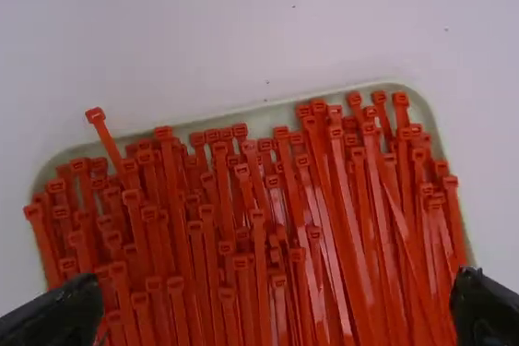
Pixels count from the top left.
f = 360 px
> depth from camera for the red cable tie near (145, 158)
approximately 21.3 cm
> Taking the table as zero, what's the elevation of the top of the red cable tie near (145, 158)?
approximately 1.5 cm
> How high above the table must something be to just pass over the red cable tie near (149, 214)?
approximately 1.7 cm
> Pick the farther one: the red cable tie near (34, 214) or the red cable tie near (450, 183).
the red cable tie near (450, 183)
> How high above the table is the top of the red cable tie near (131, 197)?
approximately 1.9 cm
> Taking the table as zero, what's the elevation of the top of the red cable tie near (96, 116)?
approximately 1.6 cm
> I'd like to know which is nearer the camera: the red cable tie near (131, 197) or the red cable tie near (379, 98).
the red cable tie near (131, 197)
